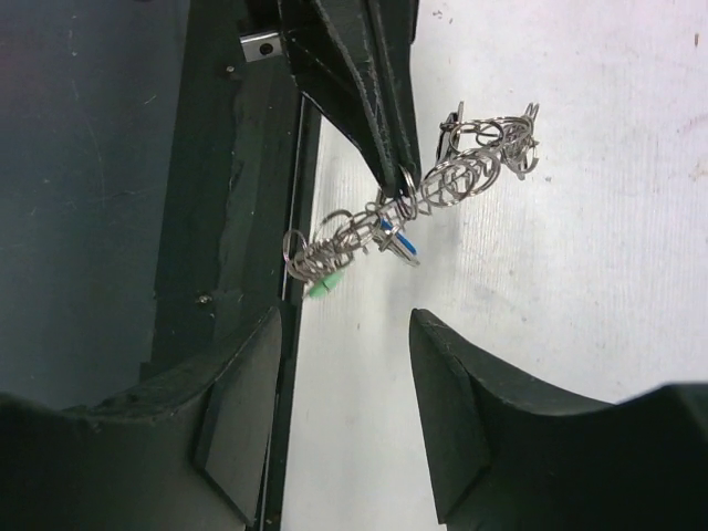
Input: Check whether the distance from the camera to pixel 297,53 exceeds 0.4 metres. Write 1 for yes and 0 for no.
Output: 0
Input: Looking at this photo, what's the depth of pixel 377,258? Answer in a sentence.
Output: It's 0.420 metres away.
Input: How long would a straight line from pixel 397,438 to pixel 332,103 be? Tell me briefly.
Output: Best guess: 0.319 metres.
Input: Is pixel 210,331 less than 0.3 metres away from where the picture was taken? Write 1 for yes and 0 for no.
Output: 0
